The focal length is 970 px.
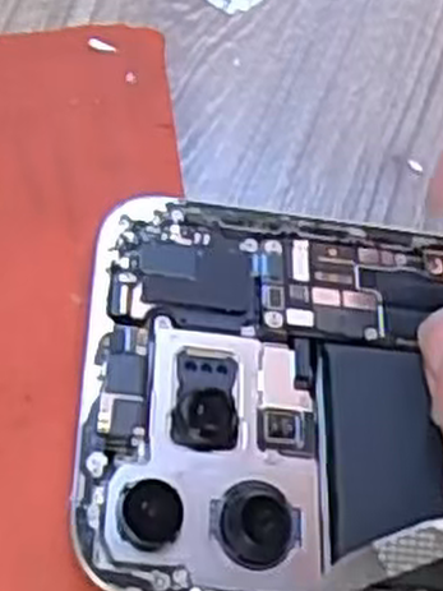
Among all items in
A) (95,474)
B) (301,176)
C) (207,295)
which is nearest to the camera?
(95,474)

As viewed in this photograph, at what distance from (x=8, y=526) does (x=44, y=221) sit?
62 millimetres

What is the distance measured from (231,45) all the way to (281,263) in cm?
10.0

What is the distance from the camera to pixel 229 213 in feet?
0.667

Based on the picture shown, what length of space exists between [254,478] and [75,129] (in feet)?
0.281

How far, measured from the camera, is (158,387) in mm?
186

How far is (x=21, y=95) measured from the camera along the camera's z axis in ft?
0.718

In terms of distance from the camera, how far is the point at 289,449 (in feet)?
0.616

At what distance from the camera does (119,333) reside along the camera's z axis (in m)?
0.188

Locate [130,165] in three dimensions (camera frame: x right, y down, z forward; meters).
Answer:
(-0.020, -0.028, 0.212)

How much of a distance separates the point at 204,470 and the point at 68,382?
0.033 meters

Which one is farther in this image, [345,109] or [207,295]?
[345,109]

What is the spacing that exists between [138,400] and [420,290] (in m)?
0.065

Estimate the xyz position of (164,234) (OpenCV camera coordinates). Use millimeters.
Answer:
(-12, -13, 200)

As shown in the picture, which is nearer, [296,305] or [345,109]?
[296,305]

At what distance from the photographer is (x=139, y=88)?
0.221 m

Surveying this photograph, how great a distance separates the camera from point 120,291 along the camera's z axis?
7.57 inches

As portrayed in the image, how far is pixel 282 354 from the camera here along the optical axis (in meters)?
0.196

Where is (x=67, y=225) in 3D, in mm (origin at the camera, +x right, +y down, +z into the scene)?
(-33, -15, 207)

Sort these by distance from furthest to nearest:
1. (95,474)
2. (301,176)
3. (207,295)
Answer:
1. (301,176)
2. (207,295)
3. (95,474)

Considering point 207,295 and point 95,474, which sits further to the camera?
point 207,295

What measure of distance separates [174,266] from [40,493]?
50mm

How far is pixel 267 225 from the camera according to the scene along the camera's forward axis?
0.677ft
